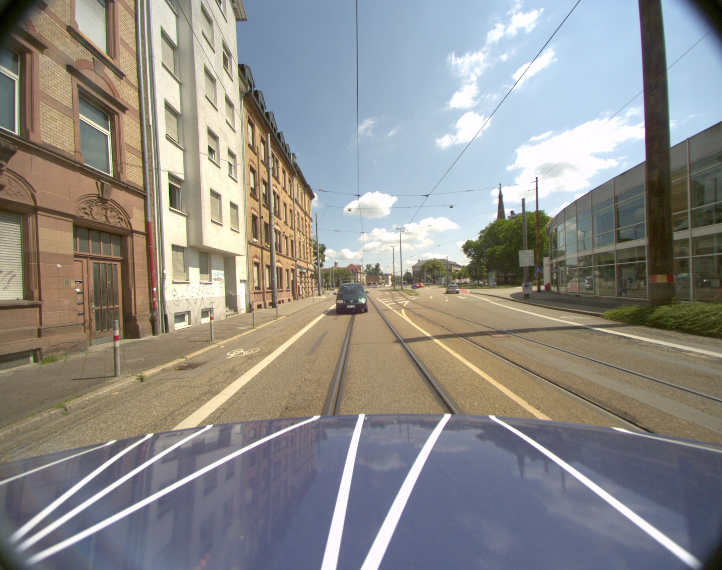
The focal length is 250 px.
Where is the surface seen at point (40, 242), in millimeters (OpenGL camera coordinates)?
(-7271, 1032, -5734)

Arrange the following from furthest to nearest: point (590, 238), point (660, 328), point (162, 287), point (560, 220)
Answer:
point (560, 220), point (590, 238), point (162, 287), point (660, 328)

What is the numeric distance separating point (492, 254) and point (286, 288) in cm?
6444

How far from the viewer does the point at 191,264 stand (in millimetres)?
10838

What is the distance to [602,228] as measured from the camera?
59.2 feet

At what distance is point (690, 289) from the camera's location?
1077cm

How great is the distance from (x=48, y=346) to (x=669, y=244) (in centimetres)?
2312

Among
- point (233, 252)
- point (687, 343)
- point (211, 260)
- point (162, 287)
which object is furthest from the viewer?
point (233, 252)

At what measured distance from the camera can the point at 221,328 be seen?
10999 millimetres

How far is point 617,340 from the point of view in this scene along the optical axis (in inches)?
254

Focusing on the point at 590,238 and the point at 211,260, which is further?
the point at 590,238

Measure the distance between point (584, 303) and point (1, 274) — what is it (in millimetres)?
22615

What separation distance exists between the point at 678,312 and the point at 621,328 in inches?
52.1

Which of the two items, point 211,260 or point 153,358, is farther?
point 211,260

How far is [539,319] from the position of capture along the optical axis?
10022 millimetres

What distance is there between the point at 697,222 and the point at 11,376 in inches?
952

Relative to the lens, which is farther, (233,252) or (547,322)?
(233,252)

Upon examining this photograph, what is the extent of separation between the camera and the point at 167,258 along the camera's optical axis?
948 cm

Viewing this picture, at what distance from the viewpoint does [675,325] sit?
272 inches

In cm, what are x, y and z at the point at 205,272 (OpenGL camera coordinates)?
(-744, 74, -1199)

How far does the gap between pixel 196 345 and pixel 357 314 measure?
8316 millimetres

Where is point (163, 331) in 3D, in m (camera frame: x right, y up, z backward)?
(-7.06, -1.56, -9.00)

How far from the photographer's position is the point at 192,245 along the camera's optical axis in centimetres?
1057
